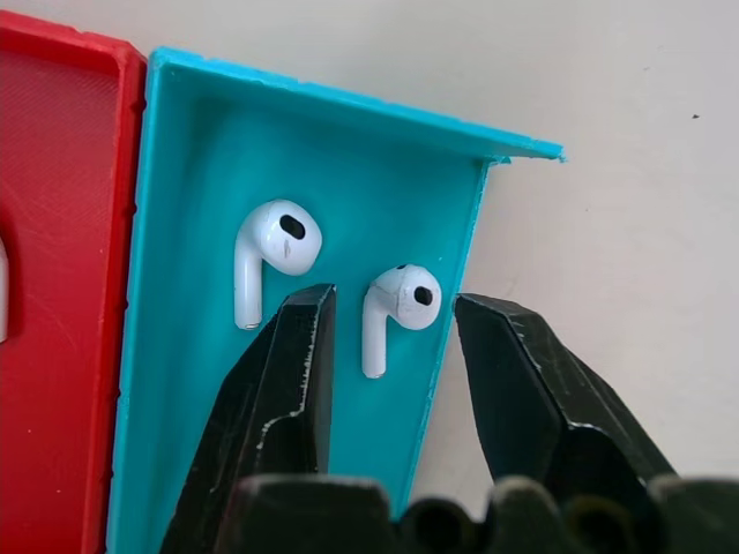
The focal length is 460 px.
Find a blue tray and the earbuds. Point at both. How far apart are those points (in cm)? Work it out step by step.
Blue tray: pixel (207, 208), depth ≈ 10.8 cm
Earbuds: pixel (400, 302), depth ≈ 10.8 cm
Gap across the image ≈ 5.1 cm
Depth gap = 10.8 - 10.8 = 0.0 cm
Total distance = sqrt(gap across the image^2 + depth gap^2) = sqrt(5.1^2 + 0.0^2) = 5.1 cm
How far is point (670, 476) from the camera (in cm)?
6.2
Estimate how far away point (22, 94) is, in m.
0.092
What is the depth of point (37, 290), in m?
0.102
